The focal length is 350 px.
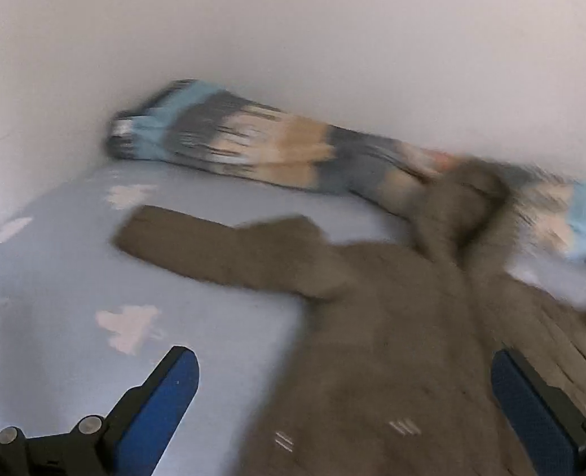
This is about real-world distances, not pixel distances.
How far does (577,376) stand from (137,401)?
1.980 ft

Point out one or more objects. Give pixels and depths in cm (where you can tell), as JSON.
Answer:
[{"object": "brown coat", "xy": [382, 413], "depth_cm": 34.3}, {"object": "blue bed", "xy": [38, 289]}]

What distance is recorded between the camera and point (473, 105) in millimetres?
1087

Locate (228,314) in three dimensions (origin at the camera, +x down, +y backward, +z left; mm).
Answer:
(110, -492, 95)

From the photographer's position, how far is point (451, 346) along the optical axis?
43.5 cm

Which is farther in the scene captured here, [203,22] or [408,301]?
[203,22]

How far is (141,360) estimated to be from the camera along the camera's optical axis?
15.62 inches

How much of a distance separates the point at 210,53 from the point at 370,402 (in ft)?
4.516

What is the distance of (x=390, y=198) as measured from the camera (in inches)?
33.16

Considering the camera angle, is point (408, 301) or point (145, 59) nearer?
point (408, 301)

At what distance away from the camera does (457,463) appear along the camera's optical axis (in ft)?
0.918

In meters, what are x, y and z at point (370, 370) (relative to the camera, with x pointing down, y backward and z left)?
(0.161, -0.392, -0.090)

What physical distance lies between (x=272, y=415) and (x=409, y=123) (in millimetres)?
1154

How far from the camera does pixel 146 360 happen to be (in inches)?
15.76

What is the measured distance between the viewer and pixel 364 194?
0.900 metres

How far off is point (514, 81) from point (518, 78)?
0.020m

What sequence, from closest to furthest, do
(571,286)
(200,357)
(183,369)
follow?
(183,369) < (200,357) < (571,286)

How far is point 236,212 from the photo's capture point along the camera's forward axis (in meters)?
0.755
